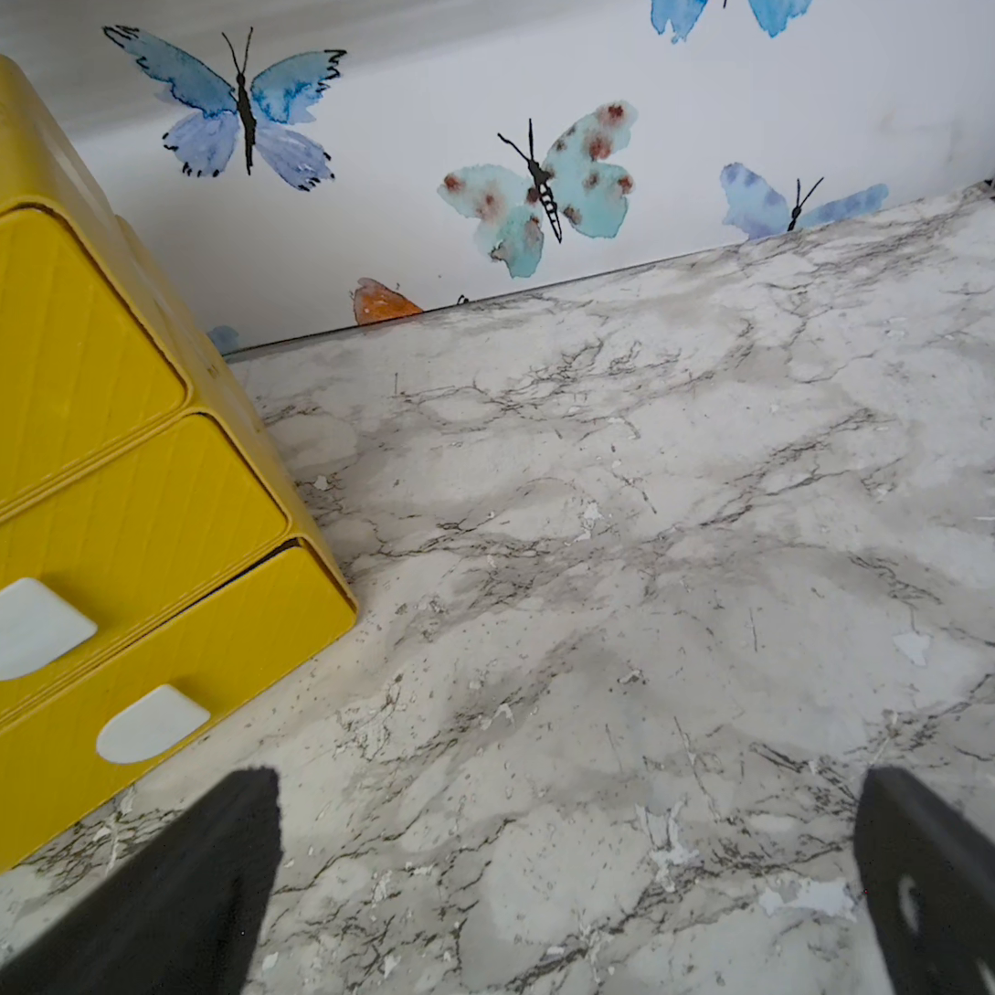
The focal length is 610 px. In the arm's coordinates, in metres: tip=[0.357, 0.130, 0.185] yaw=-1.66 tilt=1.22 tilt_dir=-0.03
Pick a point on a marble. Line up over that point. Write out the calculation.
Marble: pixel (774, 515)
Going straight down, the gripper lands at: (633, 962)
Offset right in the picture ≈ 0.090 m
Offset up in the picture ≈ 0.175 m
Picture right, in the arm's axes = (cos(yaw), sin(yaw)) = (cos(-1.66), sin(-1.66)) = (-0.089, -0.996)
Picture up, in the arm's axes = (-sin(yaw), cos(yaw)) = (0.996, -0.089)
Move = offset right × picture right + offset up × picture up = 0.090 × (-0.089, -0.996) + 0.175 × (0.996, -0.089) = (0.166, -0.105) m
New position = tip + move = (0.357, 0.130) + (0.166, -0.105) = (0.523, 0.025) m
Distance to move = √(0.166² + (-0.105)²) = 0.196 m
Lined up already (within 0.02 m)? 0.196 ≥ 0.02, so no
